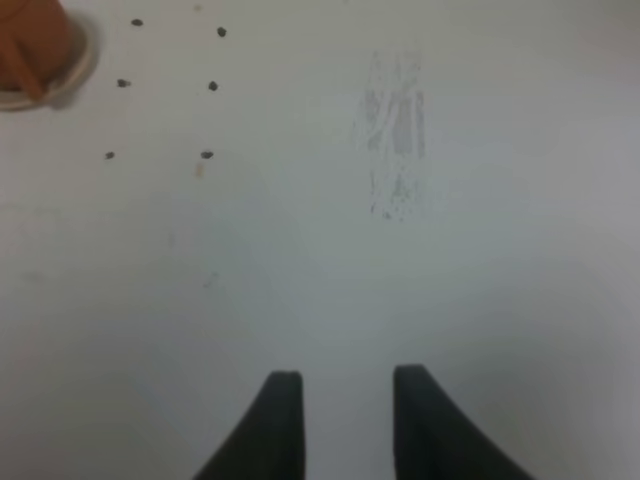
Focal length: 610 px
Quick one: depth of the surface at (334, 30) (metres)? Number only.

0.517

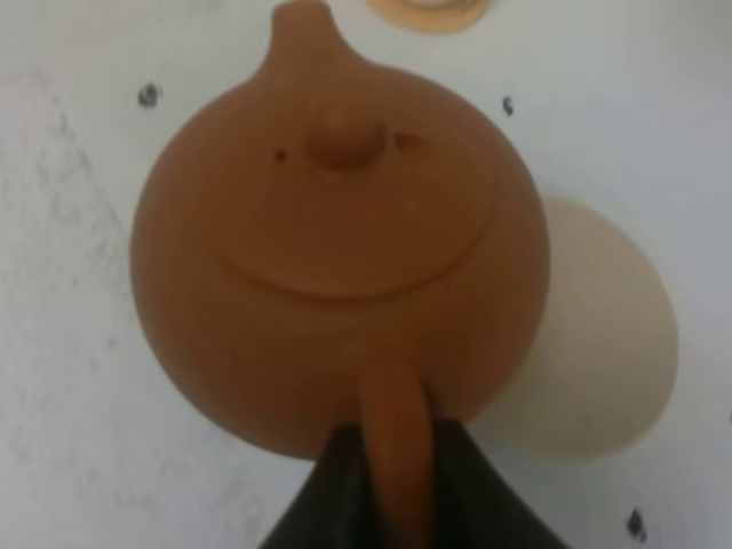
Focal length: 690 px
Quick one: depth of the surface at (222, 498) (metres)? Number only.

0.228

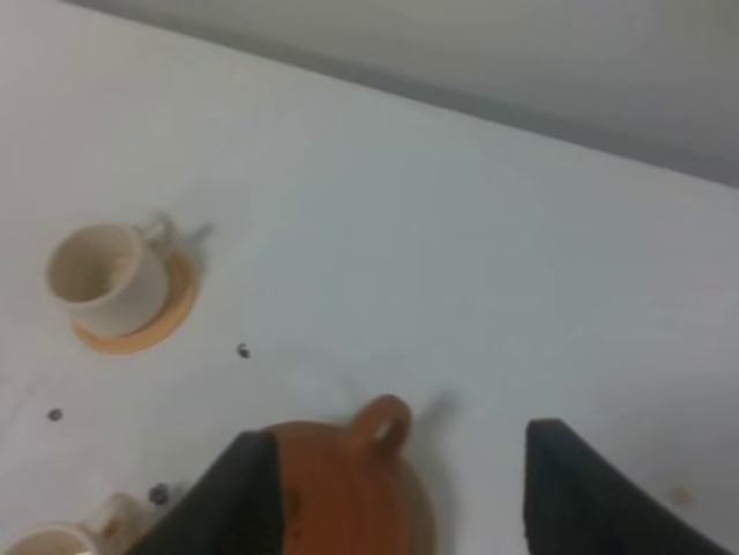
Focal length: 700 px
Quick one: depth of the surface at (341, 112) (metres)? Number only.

0.460

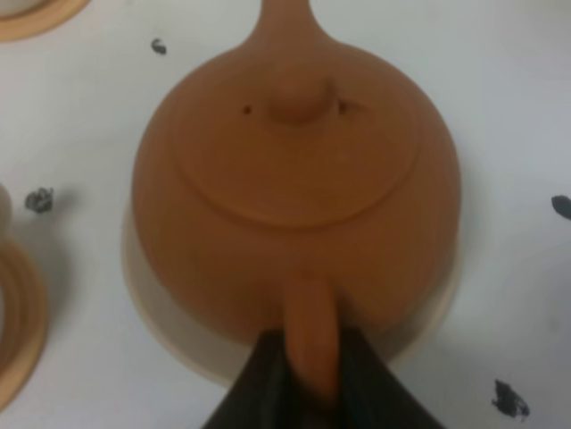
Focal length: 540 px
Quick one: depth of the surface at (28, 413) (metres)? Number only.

0.162

